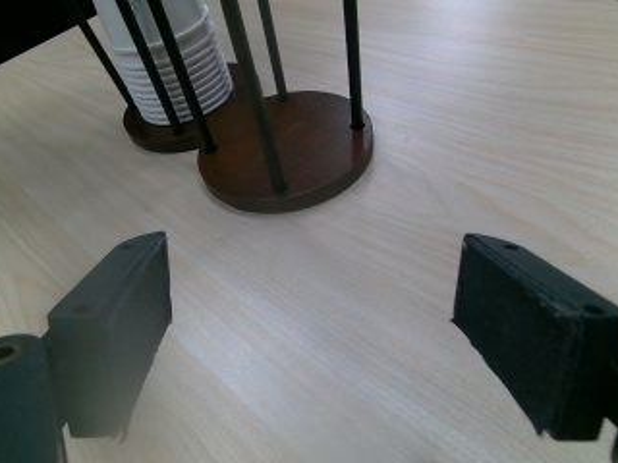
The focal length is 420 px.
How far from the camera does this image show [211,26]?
0.272 meters

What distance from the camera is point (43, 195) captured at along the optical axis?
0.275 meters

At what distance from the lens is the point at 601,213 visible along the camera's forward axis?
19.7cm

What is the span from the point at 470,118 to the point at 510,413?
172mm

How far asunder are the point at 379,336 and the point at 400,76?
0.204 m

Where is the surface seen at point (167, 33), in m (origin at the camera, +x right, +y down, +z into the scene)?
(-0.072, -0.100, 0.206)

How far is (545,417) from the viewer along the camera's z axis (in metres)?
0.078

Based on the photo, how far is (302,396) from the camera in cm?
15.8

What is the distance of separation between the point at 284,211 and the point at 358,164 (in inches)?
1.86

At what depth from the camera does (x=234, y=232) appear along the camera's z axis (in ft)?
0.730

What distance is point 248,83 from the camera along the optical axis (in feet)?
0.570

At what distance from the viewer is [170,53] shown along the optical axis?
21.4cm

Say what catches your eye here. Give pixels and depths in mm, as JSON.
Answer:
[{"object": "bare well", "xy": [292, 145], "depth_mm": 247}]

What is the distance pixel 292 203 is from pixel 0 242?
0.189 metres

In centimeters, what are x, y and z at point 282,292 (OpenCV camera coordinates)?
(-1.2, 2.8, 19.2)

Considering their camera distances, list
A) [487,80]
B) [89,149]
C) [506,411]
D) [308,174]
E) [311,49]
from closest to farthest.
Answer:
[506,411]
[308,174]
[487,80]
[89,149]
[311,49]

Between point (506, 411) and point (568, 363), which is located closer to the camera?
point (568, 363)

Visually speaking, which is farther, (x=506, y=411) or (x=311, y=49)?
(x=311, y=49)
